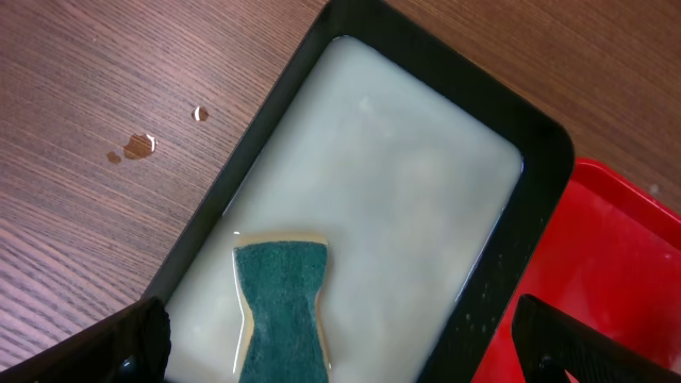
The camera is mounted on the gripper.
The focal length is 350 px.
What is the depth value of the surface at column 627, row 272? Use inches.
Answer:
10.6 in.
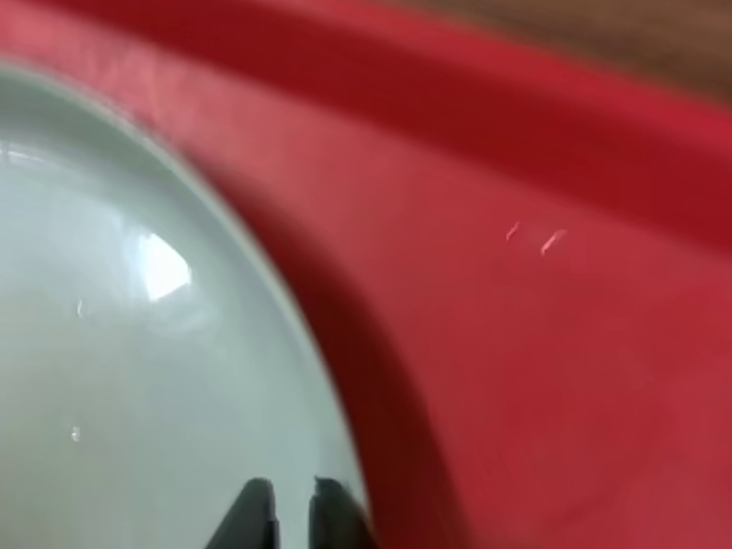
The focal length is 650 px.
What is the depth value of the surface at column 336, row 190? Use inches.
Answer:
4.5 in.
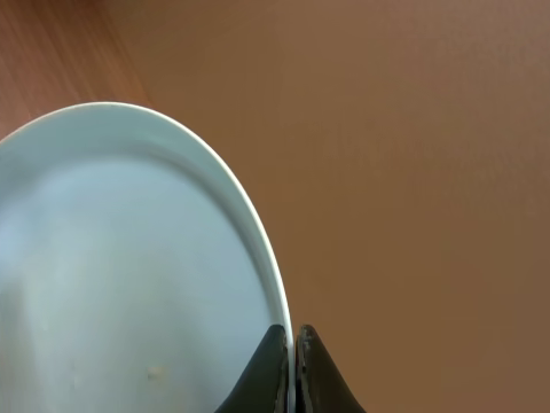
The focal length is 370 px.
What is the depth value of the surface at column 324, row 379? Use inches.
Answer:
2.5 in.
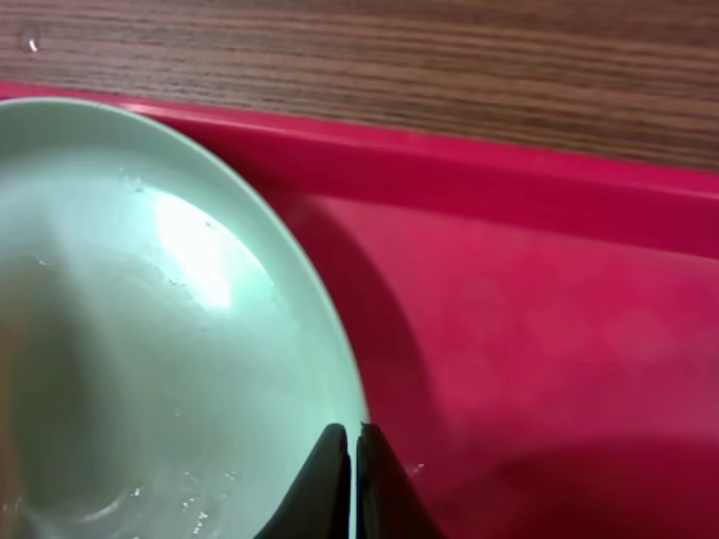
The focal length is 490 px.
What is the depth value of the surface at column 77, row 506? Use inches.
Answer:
5.3 in.
